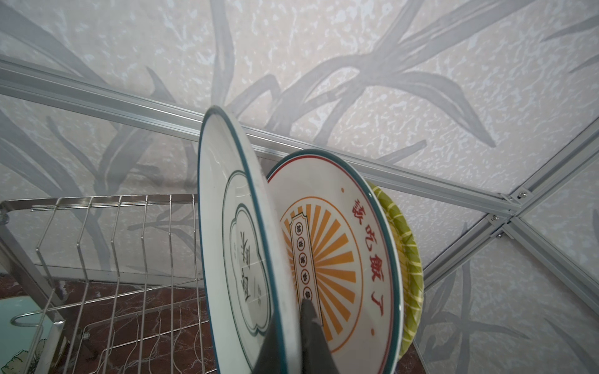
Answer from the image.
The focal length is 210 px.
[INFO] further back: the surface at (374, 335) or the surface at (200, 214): the surface at (200, 214)
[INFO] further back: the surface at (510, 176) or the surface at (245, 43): the surface at (510, 176)
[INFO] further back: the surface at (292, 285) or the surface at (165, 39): the surface at (165, 39)
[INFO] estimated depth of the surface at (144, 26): 24 cm
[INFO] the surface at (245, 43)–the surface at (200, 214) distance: 20 cm
